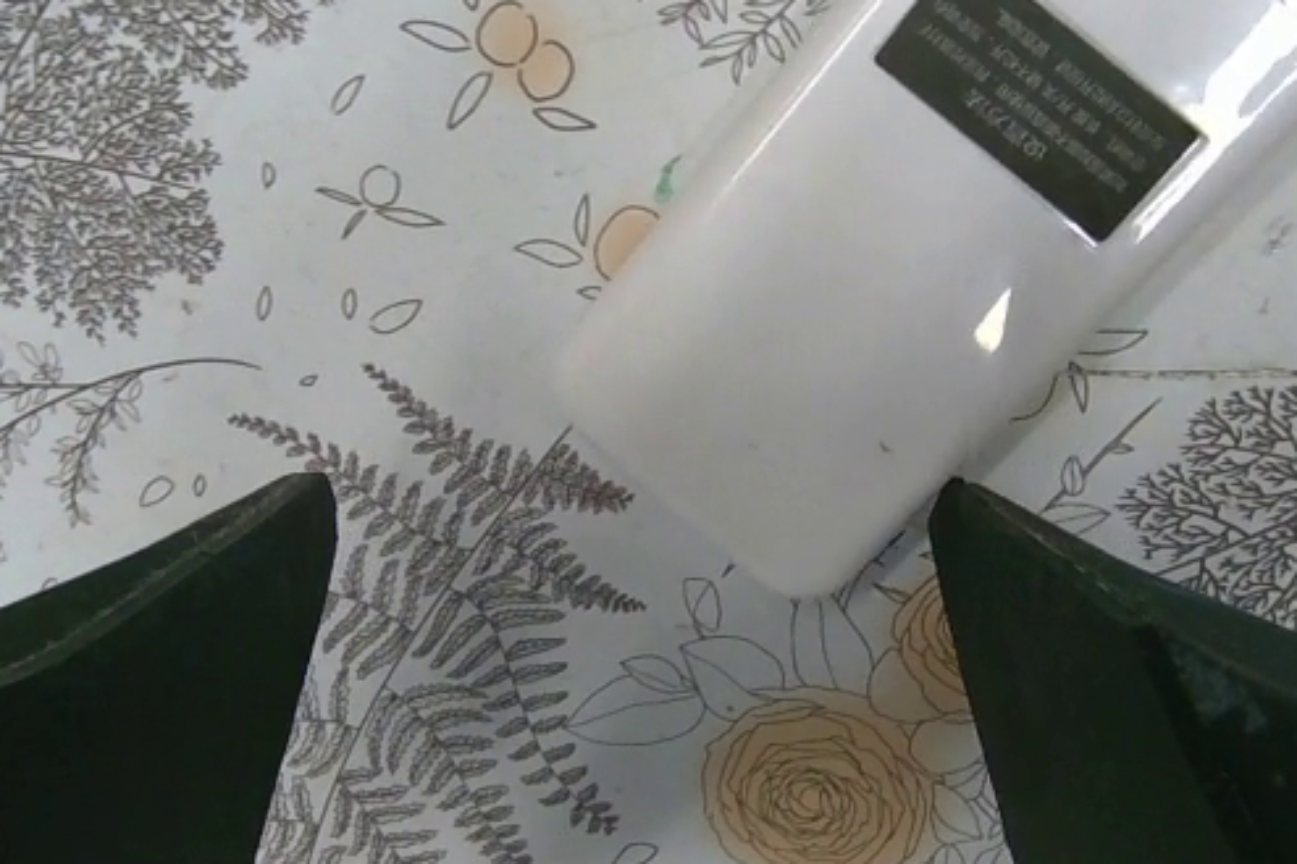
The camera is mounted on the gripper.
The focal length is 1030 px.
### Jaw opening for the black label in m?
0.017

### If you measured the black label with a tape, what would you get along its longest side in m?
0.036

